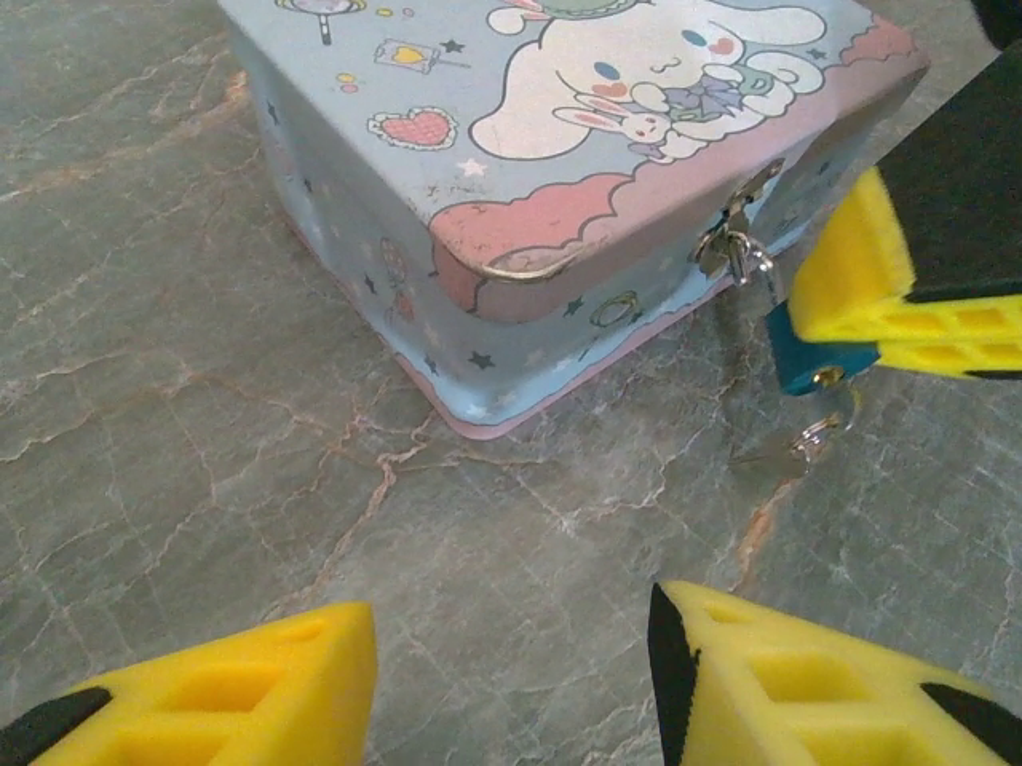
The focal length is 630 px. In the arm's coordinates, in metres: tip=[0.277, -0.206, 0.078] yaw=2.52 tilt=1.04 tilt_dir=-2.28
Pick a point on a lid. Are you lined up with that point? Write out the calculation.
Lid: pixel (522, 120)
Spot straight below the gripper: (471, 685)
Error right in the picture ≈ 0.002 m
Error up in the picture ≈ 0.110 m
Picture right, in the arm's axes = (cos(yaw), sin(yaw)) = (cos(2.52), sin(2.52)) = (-0.813, 0.582)
Picture up, in the arm's axes = (-sin(yaw), cos(yaw)) = (-0.582, -0.813)
Move = error right × picture right + error up × picture up = 0.002 × (-0.813, 0.582) + 0.110 × (-0.582, -0.813) = (-0.066, -0.088) m
Goal = tip + move = (0.277, -0.206) + (-0.066, -0.088) = (0.211, -0.294) m
Length of the move = √((-0.066)² + (-0.088)²) = 0.110 m
Lined up (within 0.02 m)? 0.110 ≥ 0.02, so no
